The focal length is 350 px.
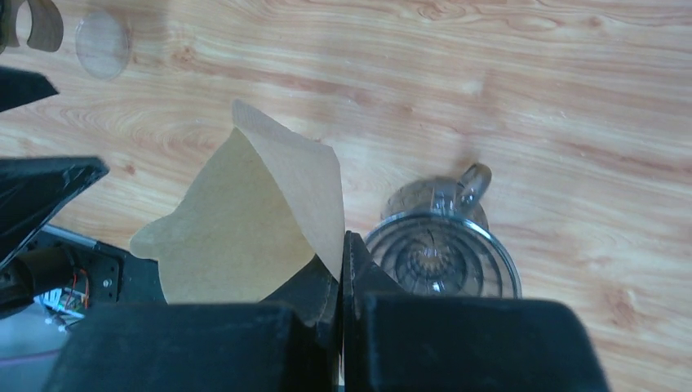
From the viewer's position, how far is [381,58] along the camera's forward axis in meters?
0.368

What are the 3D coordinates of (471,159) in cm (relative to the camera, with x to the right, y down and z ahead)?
(13.3, -3.5, 36.0)

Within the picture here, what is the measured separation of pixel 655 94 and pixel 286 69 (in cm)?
36.0

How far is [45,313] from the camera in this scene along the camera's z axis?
540mm

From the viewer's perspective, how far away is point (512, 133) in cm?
34.7

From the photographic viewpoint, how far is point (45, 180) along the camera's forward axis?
0.577 feet

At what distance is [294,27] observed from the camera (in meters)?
0.386

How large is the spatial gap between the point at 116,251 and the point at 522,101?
0.549m

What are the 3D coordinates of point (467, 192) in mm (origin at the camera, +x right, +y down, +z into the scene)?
(103, -1, 286)

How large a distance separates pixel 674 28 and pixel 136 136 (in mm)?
586

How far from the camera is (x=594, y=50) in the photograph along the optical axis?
1.049ft

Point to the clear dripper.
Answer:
[441, 257]

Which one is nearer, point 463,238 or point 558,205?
point 463,238

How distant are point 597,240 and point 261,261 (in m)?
0.353

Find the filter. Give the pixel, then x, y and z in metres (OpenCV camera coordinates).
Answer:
(246, 221), at (-0.036, 0.010, 0.129)

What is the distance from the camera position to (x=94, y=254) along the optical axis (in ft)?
1.623

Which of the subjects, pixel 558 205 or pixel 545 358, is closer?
pixel 545 358

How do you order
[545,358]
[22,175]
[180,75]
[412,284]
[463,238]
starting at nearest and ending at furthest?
[545,358] → [22,175] → [463,238] → [412,284] → [180,75]

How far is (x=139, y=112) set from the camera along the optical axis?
45.2cm
